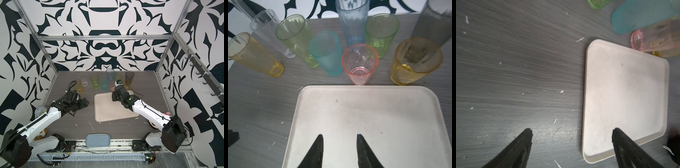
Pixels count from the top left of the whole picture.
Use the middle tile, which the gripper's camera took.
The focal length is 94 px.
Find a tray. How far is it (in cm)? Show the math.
Position in the image: (379, 113)
Edge pixels: (291, 126), (445, 126)
Size in the image = 445 - 291 = 154 px
Physical size ≈ 40.1 cm
Distance = focal length · physical size / size in the image = 94 · 40.1 / 154 = 24.5 cm
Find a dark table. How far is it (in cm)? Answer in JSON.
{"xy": [248, 98], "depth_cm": 37.8}
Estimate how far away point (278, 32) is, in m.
0.243
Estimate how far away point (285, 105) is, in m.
0.329
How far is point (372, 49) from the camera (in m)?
0.225
